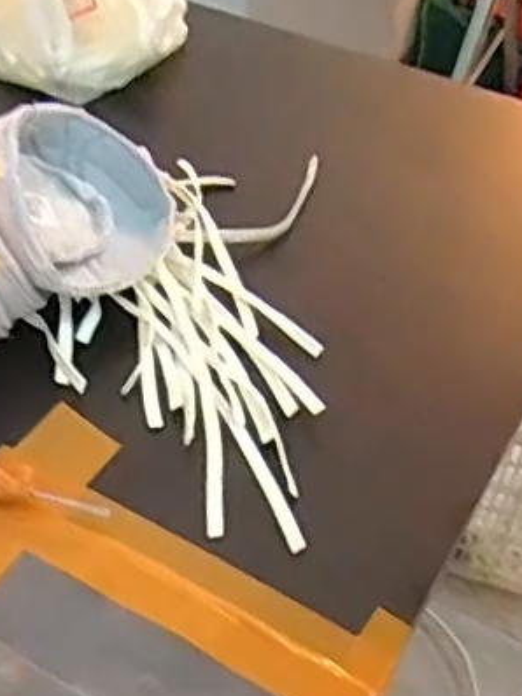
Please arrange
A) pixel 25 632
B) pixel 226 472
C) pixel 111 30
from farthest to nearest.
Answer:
1. pixel 111 30
2. pixel 226 472
3. pixel 25 632

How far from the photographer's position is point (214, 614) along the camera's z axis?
1.348 ft

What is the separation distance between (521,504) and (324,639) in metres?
0.857

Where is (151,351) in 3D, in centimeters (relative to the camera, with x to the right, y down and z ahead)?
(-5.7, 0.2, 51.5)

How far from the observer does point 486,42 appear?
6.174ft

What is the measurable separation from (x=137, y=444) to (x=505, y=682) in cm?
88.1

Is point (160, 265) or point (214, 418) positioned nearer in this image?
point (214, 418)

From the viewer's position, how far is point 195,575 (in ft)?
1.389

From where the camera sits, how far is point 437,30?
205.8 centimetres

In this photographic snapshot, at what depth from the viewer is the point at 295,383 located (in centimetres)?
49.2

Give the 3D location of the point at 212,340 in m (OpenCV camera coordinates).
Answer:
(-0.025, -0.003, 0.522)

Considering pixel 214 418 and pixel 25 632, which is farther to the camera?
pixel 214 418

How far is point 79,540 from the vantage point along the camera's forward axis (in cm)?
43.2

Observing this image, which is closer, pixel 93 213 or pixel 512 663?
pixel 93 213

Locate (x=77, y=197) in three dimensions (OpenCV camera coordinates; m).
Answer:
(-0.103, -0.084, 0.557)

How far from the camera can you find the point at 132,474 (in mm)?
461

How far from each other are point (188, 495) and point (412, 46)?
178.7 cm

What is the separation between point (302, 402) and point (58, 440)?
0.119 metres

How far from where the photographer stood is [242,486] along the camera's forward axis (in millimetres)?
462

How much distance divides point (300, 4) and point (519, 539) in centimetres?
93.2

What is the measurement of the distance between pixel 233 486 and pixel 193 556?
0.044 metres

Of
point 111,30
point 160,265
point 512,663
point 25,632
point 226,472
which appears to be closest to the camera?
point 25,632

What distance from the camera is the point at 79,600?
415mm
